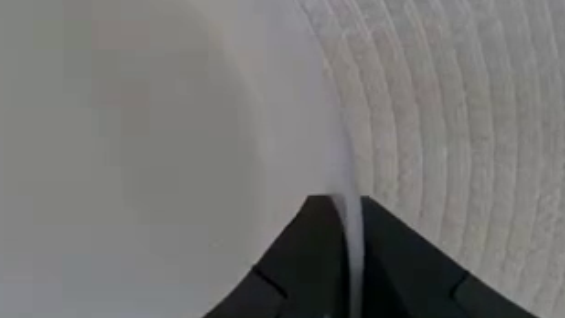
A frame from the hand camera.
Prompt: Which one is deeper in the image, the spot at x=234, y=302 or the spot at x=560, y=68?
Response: The spot at x=560, y=68.

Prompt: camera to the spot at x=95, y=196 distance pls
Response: 0.143 m.

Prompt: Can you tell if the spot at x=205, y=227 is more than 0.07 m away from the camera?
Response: Yes.

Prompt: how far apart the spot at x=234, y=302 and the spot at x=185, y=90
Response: 0.077 m.

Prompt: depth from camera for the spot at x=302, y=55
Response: 0.129 m.

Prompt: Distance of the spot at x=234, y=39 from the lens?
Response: 0.131 m.

